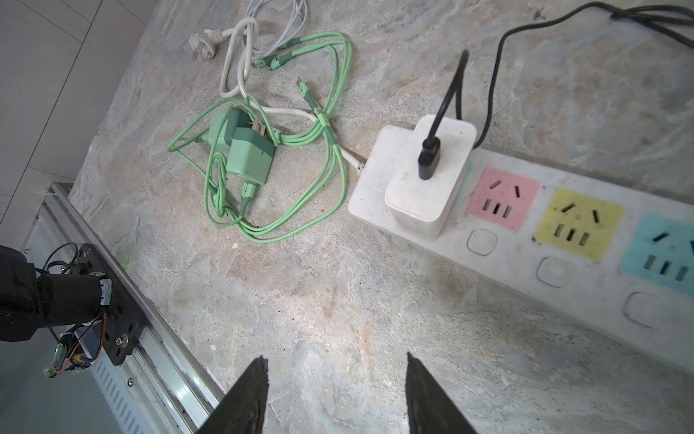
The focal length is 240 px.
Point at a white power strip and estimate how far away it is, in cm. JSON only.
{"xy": [499, 241], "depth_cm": 16.3}
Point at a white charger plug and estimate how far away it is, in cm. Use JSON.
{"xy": [421, 184], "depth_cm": 13.1}
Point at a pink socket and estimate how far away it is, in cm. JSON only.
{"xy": [501, 198], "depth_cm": 16.6}
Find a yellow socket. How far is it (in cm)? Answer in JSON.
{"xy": [577, 223], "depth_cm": 14.9}
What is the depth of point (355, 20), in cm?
27.1
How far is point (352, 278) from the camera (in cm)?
22.9
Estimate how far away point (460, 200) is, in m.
0.176
